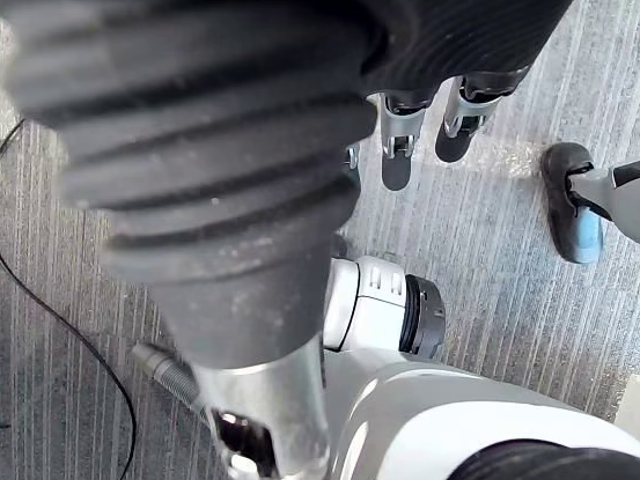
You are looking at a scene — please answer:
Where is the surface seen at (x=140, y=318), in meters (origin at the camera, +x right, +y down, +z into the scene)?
(-0.327, 0.144, 0.616)

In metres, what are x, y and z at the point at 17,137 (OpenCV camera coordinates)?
(-0.523, -0.179, 0.581)

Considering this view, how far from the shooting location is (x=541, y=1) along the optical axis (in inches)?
2.89

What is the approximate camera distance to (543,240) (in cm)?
60.3

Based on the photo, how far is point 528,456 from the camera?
0.091m

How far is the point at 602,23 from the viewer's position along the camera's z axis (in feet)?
1.839

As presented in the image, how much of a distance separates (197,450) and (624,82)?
0.968 meters

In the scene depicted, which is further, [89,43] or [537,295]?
[537,295]

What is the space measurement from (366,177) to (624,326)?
53.3cm

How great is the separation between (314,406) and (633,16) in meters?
0.794

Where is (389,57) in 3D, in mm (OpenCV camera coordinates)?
(13, -35, 69)

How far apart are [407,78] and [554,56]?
634 millimetres

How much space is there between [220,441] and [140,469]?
789 millimetres

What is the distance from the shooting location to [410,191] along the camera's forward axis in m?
0.596

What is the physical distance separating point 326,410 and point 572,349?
2.262 ft

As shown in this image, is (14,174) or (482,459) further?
(14,174)

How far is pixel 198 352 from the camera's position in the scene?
0.196 ft

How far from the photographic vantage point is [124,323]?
0.615 metres

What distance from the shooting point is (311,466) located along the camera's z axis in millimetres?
73

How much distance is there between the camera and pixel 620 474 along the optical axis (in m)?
0.073

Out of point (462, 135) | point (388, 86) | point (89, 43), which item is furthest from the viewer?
point (462, 135)

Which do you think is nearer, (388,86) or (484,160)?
(388,86)

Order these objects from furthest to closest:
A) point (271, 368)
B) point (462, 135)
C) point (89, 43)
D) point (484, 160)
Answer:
1. point (484, 160)
2. point (462, 135)
3. point (271, 368)
4. point (89, 43)
